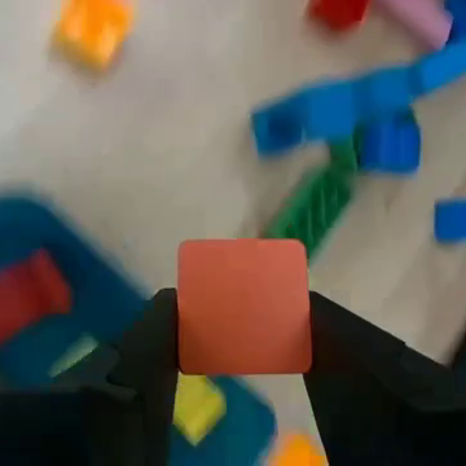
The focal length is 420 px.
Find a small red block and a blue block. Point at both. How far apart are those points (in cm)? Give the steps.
Small red block: at (244, 276), depth ~ 9.6 cm
Blue block: at (460, 212), depth ~ 32.7 cm
Gap in the image plane ~ 20.3 cm
Depth gap = 32.7 - 9.6 = 23.1 cm
Straight-line distance = sqrt(gap in the image plane**2 + depth gap**2) = sqrt(20.3**2 + 23.1**2) = 30.8 cm
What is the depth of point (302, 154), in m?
0.29
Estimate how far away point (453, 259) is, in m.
0.36
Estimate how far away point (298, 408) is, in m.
0.31
